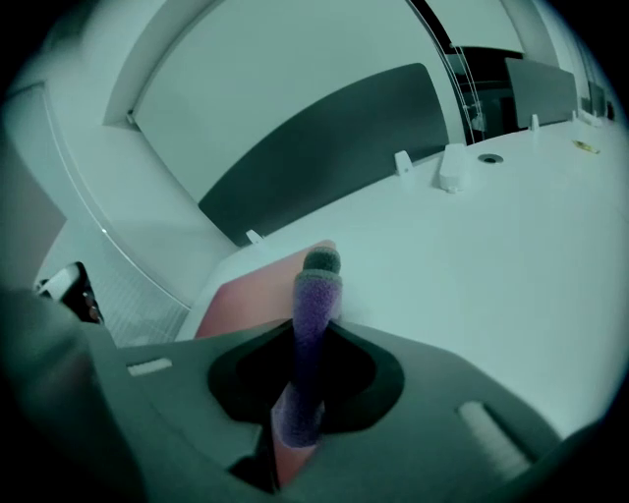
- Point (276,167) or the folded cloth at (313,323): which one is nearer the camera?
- the folded cloth at (313,323)
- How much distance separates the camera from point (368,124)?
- About 28.1 cm.
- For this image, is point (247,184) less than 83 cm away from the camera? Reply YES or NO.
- YES.
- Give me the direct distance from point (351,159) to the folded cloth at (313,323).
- The distance is about 39.1 cm.
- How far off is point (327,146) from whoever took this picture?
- 32.7 cm, roughly.
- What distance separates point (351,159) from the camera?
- Somewhere near 34.5 cm.
